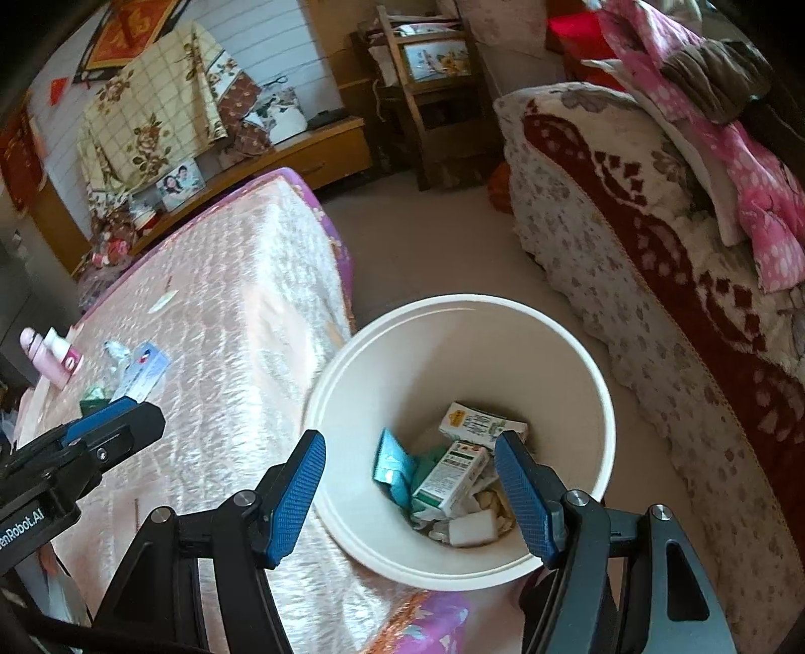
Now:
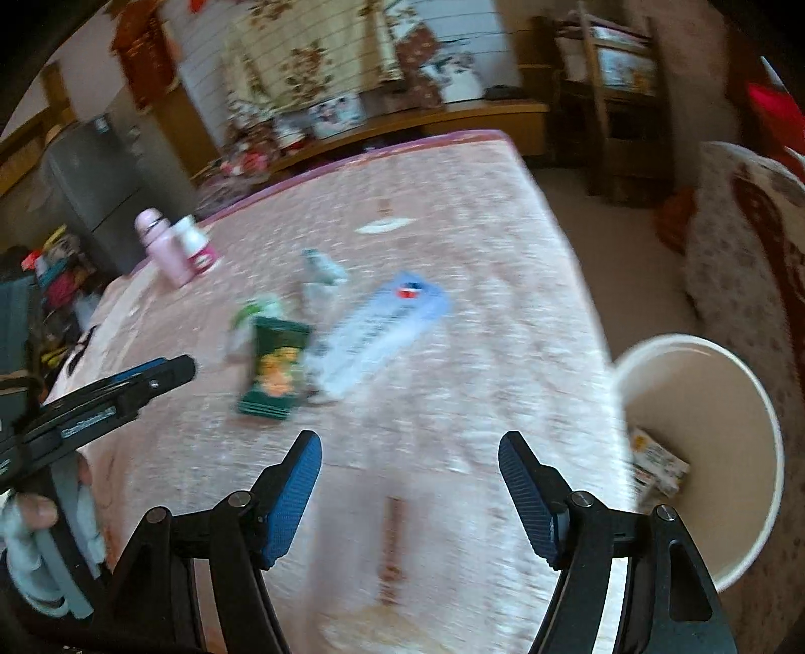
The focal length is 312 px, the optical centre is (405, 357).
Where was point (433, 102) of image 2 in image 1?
[262, 148]
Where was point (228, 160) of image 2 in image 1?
[96, 251]
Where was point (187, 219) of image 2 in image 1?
[53, 330]
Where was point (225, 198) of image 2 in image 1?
[99, 291]
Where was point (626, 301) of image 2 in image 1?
[460, 280]
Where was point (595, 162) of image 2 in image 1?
[419, 157]
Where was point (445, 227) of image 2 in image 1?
[192, 289]
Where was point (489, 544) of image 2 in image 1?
hidden
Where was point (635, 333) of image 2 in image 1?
hidden
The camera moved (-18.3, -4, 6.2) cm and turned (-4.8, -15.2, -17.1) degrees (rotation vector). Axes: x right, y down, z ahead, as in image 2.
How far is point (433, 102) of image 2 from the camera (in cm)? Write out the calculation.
Same point in image 1: (262, 148)
Lens distortion: too large to triangulate
Estimated depth ≈ 108.1 cm
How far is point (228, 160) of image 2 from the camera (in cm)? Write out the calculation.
Same point in image 1: (96, 251)
Lens distortion: too large to triangulate
Estimated depth ≈ 123.3 cm
